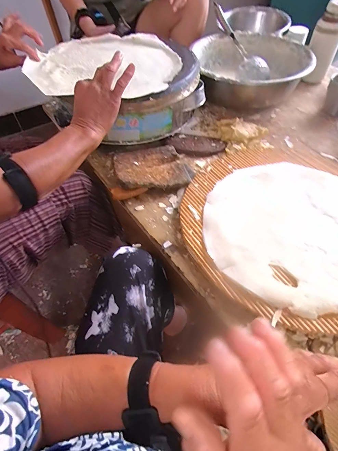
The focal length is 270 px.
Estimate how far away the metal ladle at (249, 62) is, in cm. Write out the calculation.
Edge pixels: (213, 4), (269, 73)
Physical size: about 28.8 cm
Size in the image = sqrt((269 - 213)^2 + (73 - 4)^2) = 89 px
Distance = focal length * physical size / size in the image = 270 * 28.8 / 89 = 87.4 cm
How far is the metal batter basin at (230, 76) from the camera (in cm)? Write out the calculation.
Edge pixels: (201, 76), (316, 64)
Physical size: about 36.0 cm
Size in the image = sqrt((316 - 201)^2 + (76 - 64)^2) = 116 px
Distance = focal length * physical size / size in the image = 270 * 36.0 / 116 = 83.8 cm
